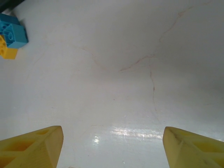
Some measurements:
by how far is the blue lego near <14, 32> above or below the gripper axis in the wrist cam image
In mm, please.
up 47
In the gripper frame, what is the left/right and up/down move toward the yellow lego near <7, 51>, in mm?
left 196, then up 14
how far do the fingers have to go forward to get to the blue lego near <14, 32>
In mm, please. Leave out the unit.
171
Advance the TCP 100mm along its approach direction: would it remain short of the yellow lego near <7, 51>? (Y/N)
Y
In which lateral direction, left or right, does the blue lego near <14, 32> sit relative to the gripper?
left
